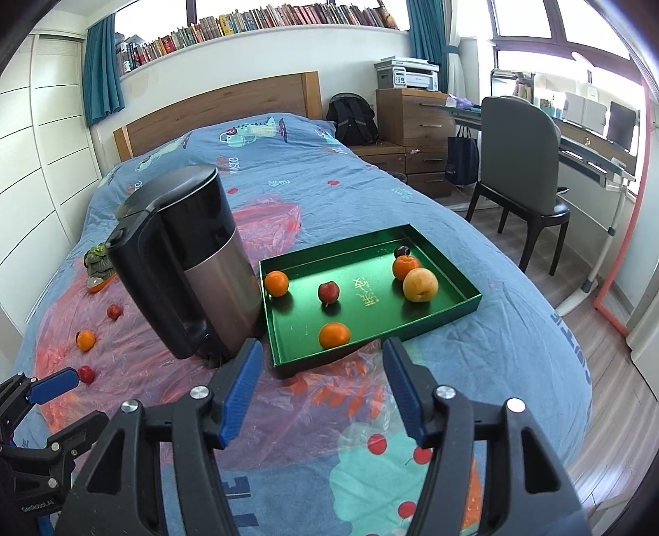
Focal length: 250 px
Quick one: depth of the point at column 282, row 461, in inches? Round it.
The point at column 282, row 461 sits about 8 inches away.
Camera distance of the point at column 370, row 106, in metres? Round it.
Approximately 1.63 metres.
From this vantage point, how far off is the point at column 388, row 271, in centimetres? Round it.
Estimated at 42 centimetres.
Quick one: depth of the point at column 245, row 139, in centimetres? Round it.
I'd say 116 centimetres.
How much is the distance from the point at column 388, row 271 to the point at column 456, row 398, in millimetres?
My estimate is 366 millimetres.
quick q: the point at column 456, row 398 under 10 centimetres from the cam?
yes
